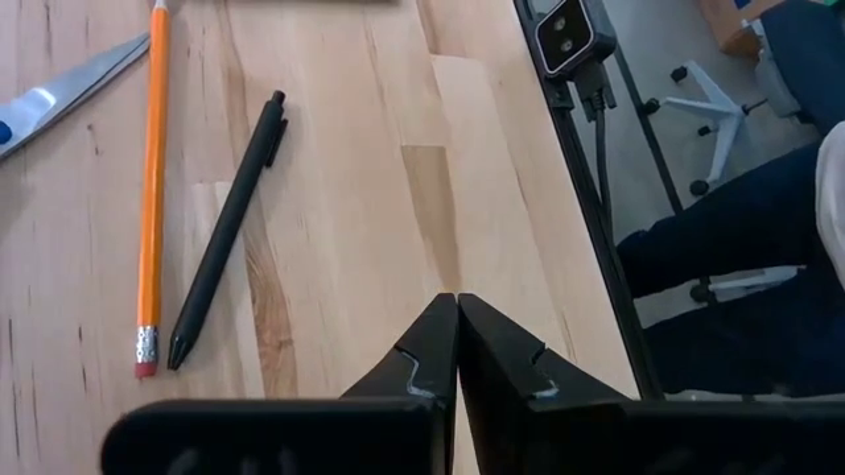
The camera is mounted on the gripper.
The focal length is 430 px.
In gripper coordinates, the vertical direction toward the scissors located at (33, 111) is up.
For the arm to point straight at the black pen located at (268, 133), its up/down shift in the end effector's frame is 1.3 in up.
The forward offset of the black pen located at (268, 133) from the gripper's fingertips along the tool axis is 4.9 in.
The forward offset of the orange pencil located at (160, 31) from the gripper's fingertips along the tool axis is 5.3 in.
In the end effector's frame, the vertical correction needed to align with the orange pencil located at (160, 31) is 3.2 in up.
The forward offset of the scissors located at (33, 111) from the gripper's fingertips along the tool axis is 3.5 in.
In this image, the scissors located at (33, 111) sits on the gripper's left.
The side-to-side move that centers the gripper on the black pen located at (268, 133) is 3.5 in to the left.
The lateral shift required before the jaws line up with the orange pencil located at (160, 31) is 5.6 in to the left.
